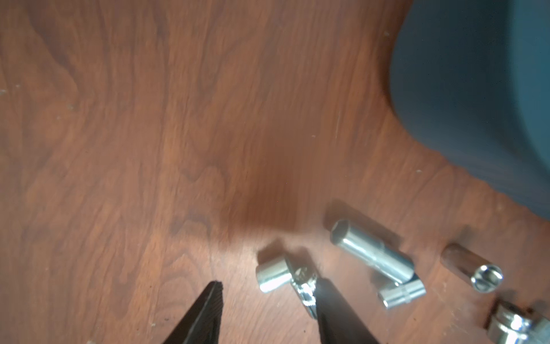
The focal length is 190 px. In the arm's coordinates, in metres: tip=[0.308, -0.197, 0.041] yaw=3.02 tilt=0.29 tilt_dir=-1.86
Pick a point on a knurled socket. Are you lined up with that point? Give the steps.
Knurled socket: pixel (304, 286)
Where the gripper would land: (270, 257)
Gap right in the image ~ 0.020 m
Gap up in the image ~ -0.015 m
Image right, in the arm's axes = (cos(yaw), sin(yaw)) = (cos(3.02), sin(3.02)) = (-0.993, 0.121)
Image up, in the arm's axes = (-sin(yaw), cos(yaw)) = (-0.121, -0.993)
Move = gap right * image right + gap up * image up = 0.020 * (-0.993, 0.121) + (-0.015) * (-0.121, -0.993) = (-0.018, 0.017) m
Target = tip + move = (0.308, -0.197) + (-0.018, 0.017) = (0.290, -0.180) m
Length of the move = sqrt((-0.018)**2 + 0.017**2) = 0.025 m
Lined up (within 0.02 m)? 0.025 >= 0.02, so no
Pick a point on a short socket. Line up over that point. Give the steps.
Short socket: pixel (272, 275)
Where the gripper would land: (270, 257)
Gap right in the image ~ 0.001 m
Gap up in the image ~ -0.008 m
Image right, in the arm's axes = (cos(yaw), sin(yaw)) = (cos(3.02), sin(3.02)) = (-0.993, 0.121)
Image up, in the arm's axes = (-sin(yaw), cos(yaw)) = (-0.121, -0.993)
Move = gap right * image right + gap up * image up = 0.001 * (-0.993, 0.121) + (-0.008) * (-0.121, -0.993) = (0.000, 0.008) m
Target = tip + move = (0.308, -0.197) + (0.000, 0.008) = (0.308, -0.189) m
Length of the move = sqrt(0.000**2 + 0.008**2) = 0.008 m
Lined up to begin with (within 0.02 m)? 0.008 < 0.02, so yes
